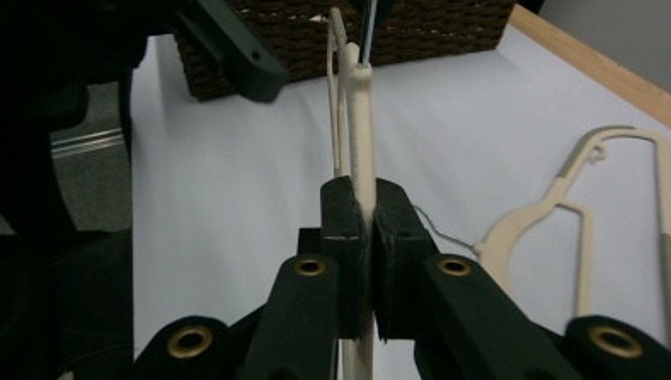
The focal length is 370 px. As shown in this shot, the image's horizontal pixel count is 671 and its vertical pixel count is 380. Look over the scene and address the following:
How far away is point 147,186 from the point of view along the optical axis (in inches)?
11.96

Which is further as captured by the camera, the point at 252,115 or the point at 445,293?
the point at 252,115

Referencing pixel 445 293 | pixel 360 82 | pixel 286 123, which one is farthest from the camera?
pixel 286 123

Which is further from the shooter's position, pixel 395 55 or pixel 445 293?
pixel 395 55

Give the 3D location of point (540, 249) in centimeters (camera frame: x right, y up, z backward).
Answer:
(15.0, -4.3, -27.3)

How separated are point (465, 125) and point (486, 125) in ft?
0.067

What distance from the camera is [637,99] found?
1.426 ft

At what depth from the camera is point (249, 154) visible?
33.4cm

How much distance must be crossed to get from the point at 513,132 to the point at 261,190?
247 mm

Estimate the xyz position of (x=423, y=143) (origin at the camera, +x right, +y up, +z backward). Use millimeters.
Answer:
(82, 43, -347)

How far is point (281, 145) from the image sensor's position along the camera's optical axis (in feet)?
1.120

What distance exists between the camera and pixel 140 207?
289mm

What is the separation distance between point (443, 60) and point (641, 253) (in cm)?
28.2

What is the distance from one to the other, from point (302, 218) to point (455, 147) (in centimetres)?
16.1

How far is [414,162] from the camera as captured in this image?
13.02 inches

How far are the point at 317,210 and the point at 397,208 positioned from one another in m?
0.204

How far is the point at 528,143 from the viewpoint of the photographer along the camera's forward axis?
0.350 metres

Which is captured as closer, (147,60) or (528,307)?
(528,307)

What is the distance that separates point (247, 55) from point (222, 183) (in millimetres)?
190

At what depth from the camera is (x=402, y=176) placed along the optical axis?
0.319 meters

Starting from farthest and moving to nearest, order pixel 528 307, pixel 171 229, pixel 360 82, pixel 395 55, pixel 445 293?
1. pixel 395 55
2. pixel 171 229
3. pixel 528 307
4. pixel 360 82
5. pixel 445 293

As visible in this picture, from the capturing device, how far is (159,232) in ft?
0.897

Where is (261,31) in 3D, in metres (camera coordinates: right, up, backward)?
(-0.071, 0.152, -0.350)
